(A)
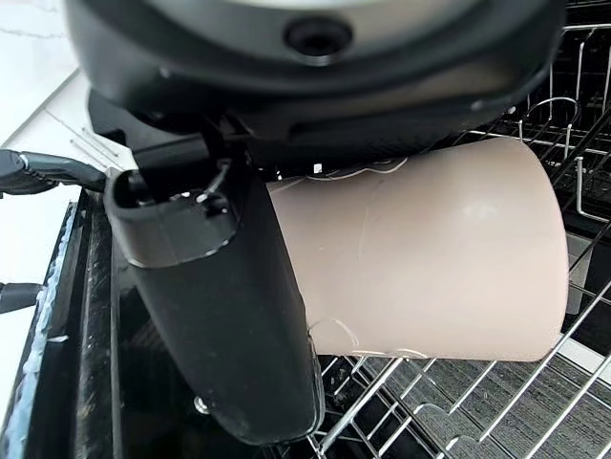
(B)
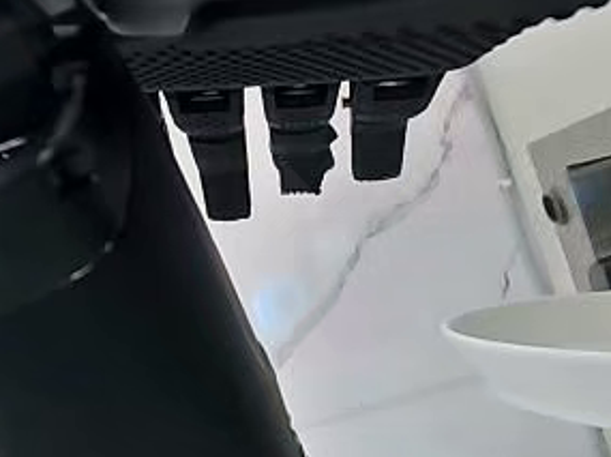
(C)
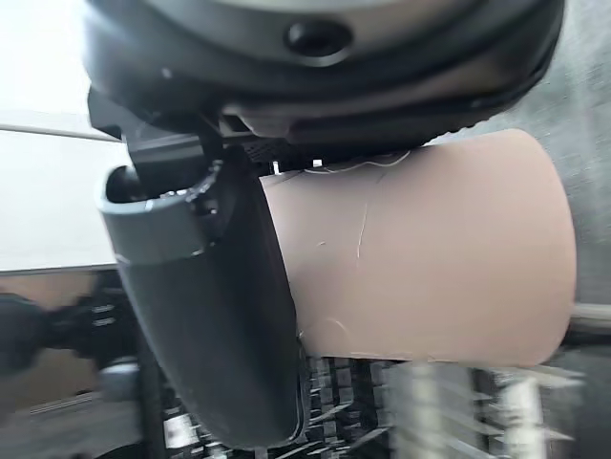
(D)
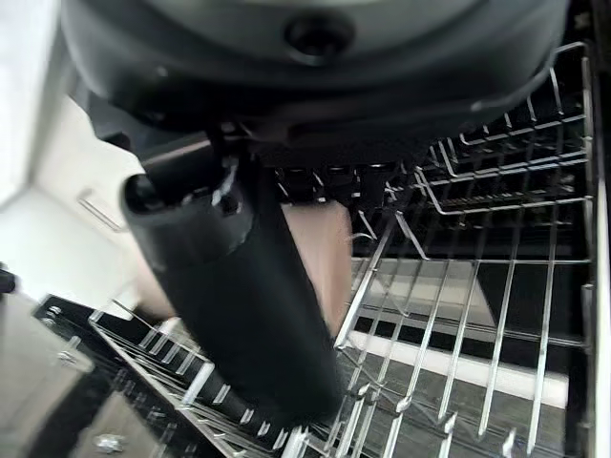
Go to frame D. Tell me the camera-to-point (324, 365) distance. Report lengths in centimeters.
8.6 centimetres
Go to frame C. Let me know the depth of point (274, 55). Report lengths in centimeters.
4.3 centimetres
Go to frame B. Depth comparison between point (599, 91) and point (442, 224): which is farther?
Point (442, 224)
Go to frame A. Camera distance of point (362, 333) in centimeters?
9.4 centimetres
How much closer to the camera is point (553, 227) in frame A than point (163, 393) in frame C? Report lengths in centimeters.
14.6 centimetres
